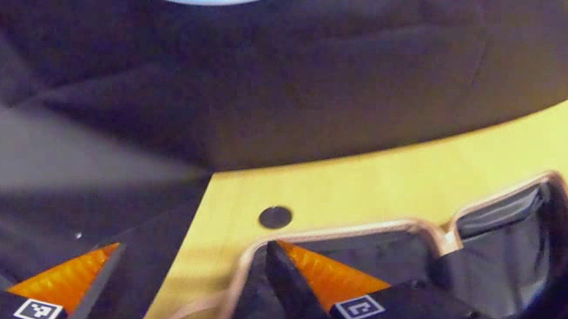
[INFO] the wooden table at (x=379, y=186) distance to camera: 0.44 metres
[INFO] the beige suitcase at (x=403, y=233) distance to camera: 0.31 metres
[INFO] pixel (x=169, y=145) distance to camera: 0.42 metres
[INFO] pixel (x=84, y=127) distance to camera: 0.35 metres
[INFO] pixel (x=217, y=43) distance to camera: 0.28 metres
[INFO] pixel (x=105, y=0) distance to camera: 0.20 metres
